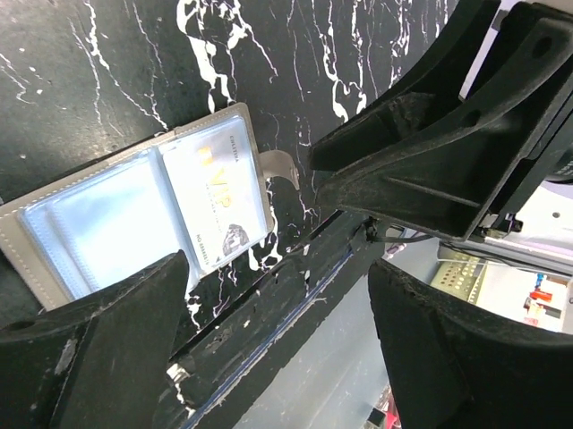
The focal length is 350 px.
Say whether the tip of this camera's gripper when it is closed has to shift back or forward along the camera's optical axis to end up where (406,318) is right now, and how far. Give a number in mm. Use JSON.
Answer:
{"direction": "back", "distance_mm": 48}

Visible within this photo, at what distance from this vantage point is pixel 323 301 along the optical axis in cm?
40.8

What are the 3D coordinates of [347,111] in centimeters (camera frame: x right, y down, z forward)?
(6.8, -10.7, 35.3)

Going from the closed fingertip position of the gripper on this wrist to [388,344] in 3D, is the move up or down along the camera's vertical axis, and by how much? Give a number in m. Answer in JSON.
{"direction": "down", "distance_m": 0.024}

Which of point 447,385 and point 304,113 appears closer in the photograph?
point 447,385

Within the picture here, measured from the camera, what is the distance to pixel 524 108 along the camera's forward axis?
0.469 feet

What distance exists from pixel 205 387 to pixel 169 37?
261mm

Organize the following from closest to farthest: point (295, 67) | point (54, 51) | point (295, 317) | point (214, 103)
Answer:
point (54, 51) → point (214, 103) → point (295, 67) → point (295, 317)

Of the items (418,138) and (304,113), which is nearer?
(418,138)

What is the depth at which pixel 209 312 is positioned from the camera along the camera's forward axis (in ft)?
0.882

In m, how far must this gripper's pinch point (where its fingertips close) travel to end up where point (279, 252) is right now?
0.174

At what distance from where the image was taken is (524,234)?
0.395 metres

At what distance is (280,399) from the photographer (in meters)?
0.393

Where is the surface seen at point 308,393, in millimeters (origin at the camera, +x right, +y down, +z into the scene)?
(36, 227, 447)

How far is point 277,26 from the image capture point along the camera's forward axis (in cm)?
25.3

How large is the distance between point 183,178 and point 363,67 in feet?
0.801

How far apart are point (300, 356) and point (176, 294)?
306 millimetres

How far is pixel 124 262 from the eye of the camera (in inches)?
7.54

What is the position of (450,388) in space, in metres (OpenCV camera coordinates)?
(0.037, 0.037, 0.075)

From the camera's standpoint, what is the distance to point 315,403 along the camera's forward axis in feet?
1.553

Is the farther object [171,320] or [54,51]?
[54,51]

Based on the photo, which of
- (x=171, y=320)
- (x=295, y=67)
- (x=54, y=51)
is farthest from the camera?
(x=295, y=67)

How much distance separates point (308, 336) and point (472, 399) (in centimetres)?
35.2

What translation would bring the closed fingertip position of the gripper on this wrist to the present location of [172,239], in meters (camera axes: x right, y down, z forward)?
(-0.064, -0.005, 0.064)

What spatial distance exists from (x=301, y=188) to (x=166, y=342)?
223 mm

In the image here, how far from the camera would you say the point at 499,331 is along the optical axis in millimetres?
69

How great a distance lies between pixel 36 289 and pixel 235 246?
0.123 m
